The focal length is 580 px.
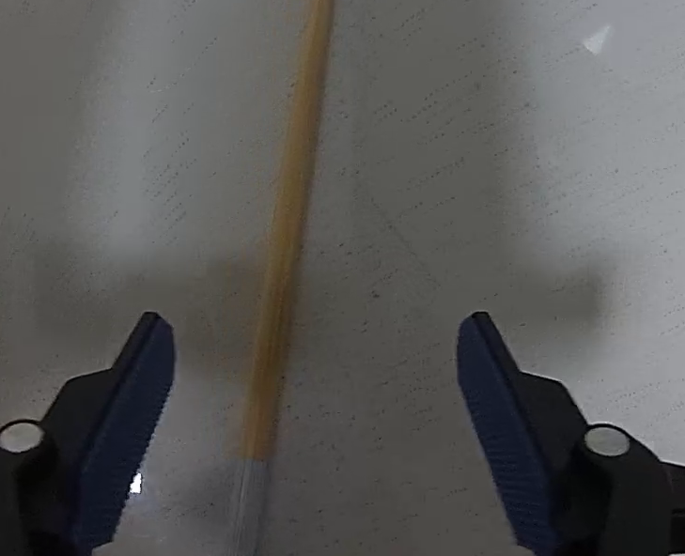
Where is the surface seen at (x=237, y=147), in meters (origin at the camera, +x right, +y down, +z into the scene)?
(-0.027, -0.033, 0.145)

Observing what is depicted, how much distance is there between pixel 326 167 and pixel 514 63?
62 millimetres

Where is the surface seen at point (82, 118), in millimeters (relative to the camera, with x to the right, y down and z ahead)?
(-71, -42, 142)

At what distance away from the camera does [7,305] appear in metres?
0.14

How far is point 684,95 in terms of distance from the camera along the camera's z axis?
15.5cm

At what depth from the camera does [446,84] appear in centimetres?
14.9

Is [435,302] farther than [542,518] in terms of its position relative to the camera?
Yes

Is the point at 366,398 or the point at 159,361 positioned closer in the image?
the point at 159,361

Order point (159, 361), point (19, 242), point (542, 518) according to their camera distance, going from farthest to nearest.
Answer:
point (19, 242) → point (159, 361) → point (542, 518)

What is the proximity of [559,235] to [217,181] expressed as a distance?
93 millimetres

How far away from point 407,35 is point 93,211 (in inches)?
3.86

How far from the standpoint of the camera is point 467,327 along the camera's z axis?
11.5 centimetres

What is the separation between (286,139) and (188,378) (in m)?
0.07

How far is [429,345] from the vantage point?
0.15 meters

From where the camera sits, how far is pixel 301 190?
0.14 metres

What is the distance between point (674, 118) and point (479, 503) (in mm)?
128

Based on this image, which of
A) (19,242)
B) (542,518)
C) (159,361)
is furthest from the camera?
(19,242)

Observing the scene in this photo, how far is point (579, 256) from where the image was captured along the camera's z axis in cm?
15.1

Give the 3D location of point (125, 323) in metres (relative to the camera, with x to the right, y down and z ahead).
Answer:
(-0.056, 0.013, 0.143)

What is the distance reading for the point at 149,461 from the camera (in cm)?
14.3

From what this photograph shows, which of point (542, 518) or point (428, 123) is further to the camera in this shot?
point (428, 123)

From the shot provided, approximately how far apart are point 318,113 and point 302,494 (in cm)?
10.0

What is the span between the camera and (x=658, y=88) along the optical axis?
0.505 feet
